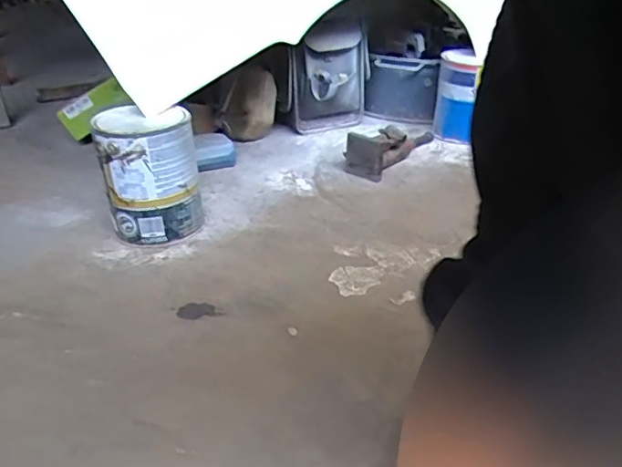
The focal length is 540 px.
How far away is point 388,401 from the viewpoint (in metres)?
0.614

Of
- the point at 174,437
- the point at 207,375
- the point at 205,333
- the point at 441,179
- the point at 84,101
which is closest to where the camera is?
the point at 174,437

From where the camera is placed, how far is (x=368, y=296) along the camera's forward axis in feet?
2.648

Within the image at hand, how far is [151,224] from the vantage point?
94.3 cm

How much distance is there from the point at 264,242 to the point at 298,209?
0.148 m

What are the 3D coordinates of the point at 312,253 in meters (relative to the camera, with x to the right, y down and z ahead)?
(0.002, 0.034, 0.929)

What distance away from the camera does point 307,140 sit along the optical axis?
1.470 meters

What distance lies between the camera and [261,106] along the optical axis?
4.501 ft

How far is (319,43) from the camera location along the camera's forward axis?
3.907ft

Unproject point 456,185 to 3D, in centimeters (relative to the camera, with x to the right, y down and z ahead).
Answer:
(31.3, -10.3, 115.8)

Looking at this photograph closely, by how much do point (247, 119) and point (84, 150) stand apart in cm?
45.5

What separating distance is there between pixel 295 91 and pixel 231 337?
2.735 feet

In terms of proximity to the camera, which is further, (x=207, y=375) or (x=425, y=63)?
(x=425, y=63)

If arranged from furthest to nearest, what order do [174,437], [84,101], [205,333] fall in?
[84,101]
[205,333]
[174,437]

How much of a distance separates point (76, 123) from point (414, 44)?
3.061 feet

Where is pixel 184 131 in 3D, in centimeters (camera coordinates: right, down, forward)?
(-21.4, -17.2, 91.1)

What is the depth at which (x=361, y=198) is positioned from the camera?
45.15 inches

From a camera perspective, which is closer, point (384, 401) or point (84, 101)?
point (384, 401)

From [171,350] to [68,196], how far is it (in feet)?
2.089

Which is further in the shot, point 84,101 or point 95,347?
point 84,101

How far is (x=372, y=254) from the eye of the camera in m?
0.924

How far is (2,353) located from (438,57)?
1248mm

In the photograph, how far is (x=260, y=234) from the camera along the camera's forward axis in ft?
3.266
